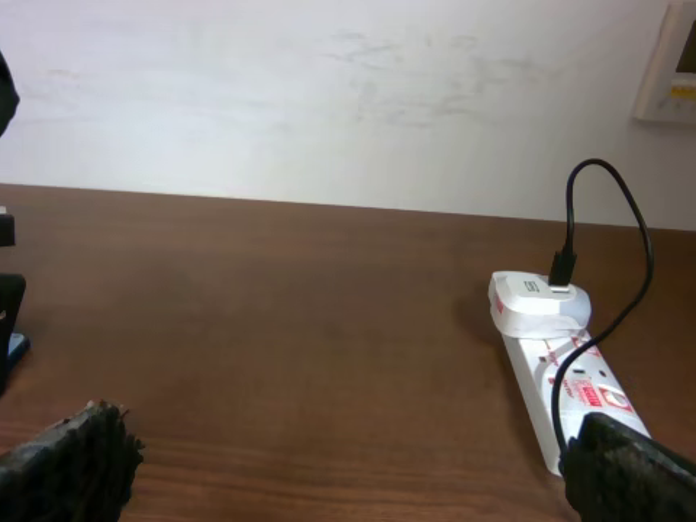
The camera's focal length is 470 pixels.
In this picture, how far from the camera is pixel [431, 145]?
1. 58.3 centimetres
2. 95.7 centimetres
1
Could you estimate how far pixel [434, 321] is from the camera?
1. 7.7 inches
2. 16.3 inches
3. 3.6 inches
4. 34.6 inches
2
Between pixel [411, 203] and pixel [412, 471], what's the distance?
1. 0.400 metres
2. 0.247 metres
1
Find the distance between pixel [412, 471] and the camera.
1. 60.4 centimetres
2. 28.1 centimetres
2
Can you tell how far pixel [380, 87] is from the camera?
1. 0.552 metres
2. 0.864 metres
1
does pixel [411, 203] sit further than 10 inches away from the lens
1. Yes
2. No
1
